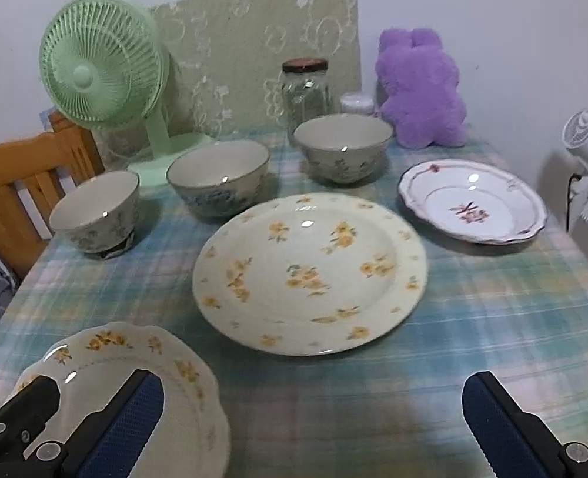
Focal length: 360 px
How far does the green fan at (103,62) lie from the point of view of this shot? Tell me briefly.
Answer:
It's 38.0 centimetres away.
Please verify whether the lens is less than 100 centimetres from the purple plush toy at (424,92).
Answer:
Yes.
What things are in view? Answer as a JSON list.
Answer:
["green fan", "bowls", "flowered plates", "glass jar with brown lid", "purple plush toy", "wooden chair", "table with plaid cloth", "black gripper fingers"]
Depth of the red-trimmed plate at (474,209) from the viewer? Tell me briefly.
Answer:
I'd say 39.3 centimetres.
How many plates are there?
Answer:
There are three plates.
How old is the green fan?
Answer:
Can't tell from the photo.
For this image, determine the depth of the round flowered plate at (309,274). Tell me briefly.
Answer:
Maybe 33.7 centimetres.
